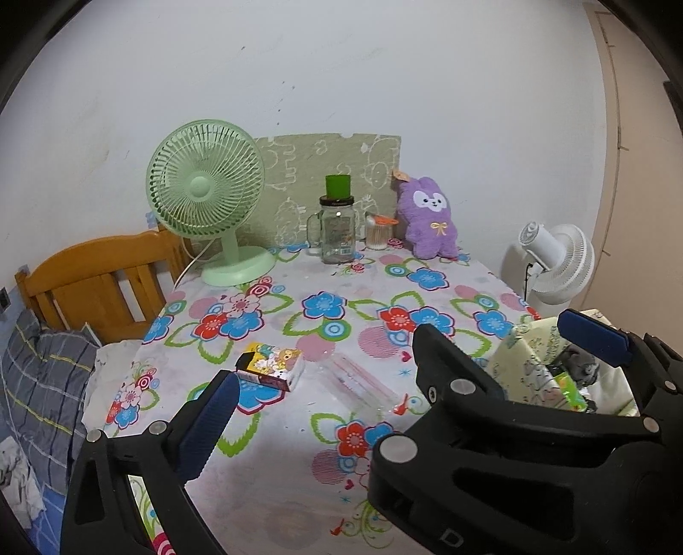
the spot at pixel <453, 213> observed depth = 27.6 in
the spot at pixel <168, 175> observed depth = 12.6 in
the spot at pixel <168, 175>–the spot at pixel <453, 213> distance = 28.3 in
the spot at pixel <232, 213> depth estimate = 15.8 in
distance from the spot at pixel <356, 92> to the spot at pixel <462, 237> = 20.7 in
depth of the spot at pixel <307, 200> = 24.3 in
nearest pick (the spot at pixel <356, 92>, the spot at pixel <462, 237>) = the spot at pixel <356, 92>
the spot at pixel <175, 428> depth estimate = 2.6 in
